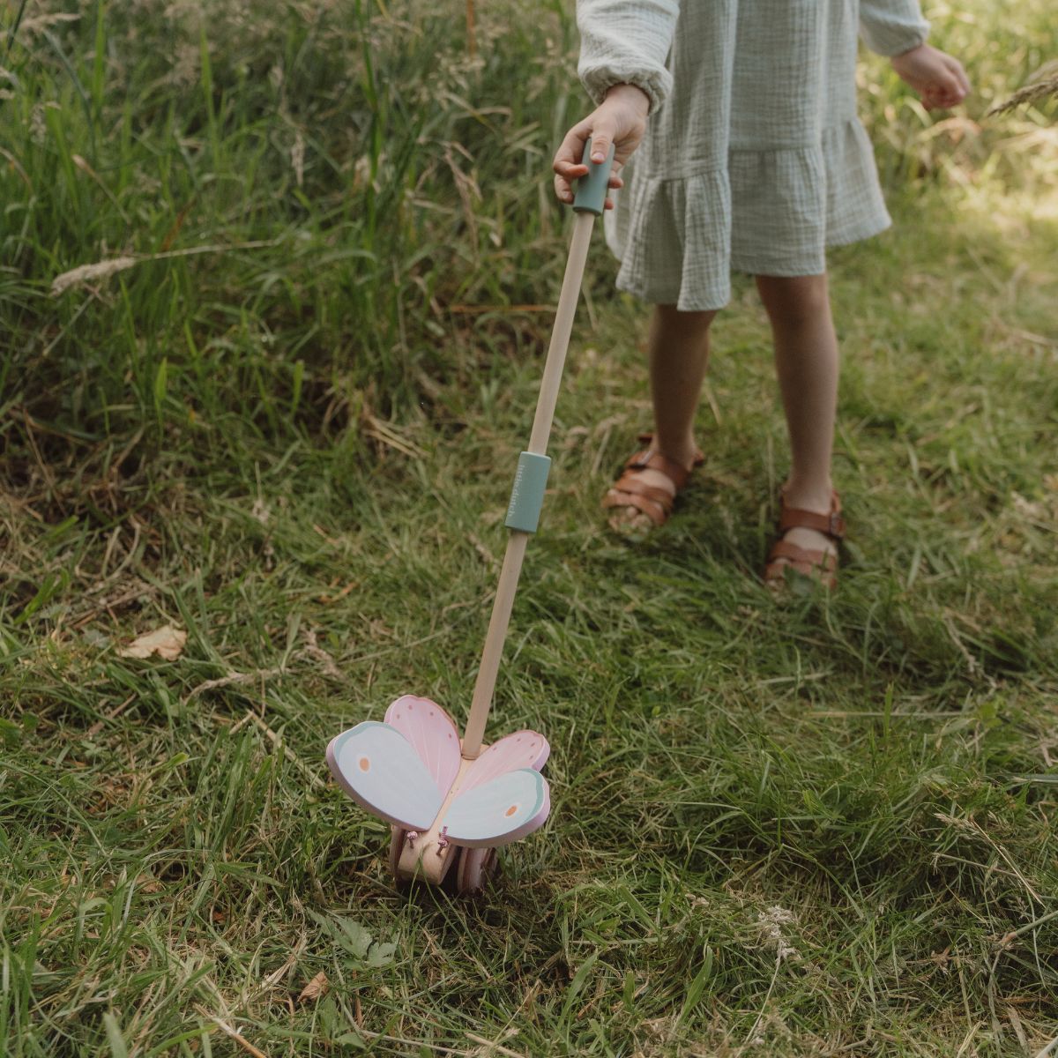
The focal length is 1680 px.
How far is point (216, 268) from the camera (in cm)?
177.3
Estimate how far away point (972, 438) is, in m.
1.876
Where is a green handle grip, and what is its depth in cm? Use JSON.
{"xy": [592, 183], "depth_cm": 123.5}
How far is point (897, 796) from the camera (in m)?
1.324
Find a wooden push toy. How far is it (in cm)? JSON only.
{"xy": [417, 733], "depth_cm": 130.9}
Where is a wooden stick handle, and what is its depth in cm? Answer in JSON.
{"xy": [539, 450], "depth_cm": 127.2}
